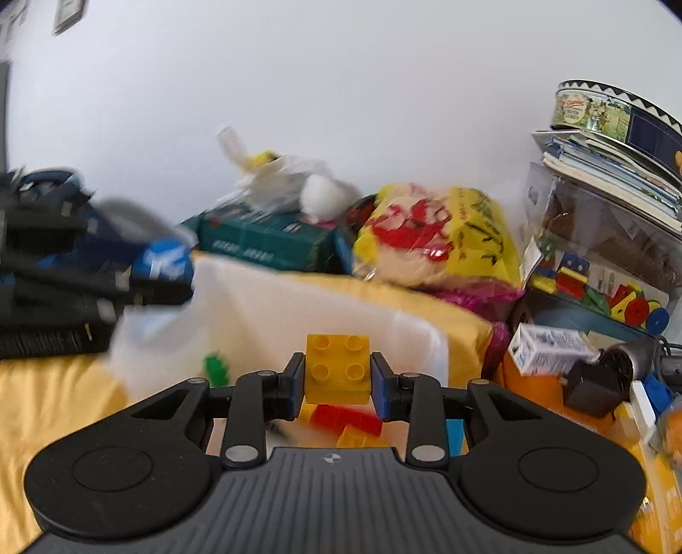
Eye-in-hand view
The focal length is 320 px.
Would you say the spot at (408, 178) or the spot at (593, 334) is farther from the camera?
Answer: The spot at (408, 178) is more distant.
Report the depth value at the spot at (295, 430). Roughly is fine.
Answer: 296 millimeters or so.
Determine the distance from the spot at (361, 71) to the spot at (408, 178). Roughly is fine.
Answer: Approximately 241 millimeters.
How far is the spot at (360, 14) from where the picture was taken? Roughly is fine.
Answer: It's about 457 millimeters away.
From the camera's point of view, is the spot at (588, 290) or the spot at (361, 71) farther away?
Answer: The spot at (361, 71), it's more distant.
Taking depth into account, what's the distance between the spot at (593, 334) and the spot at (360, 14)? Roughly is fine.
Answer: Best guess: 690 millimeters.
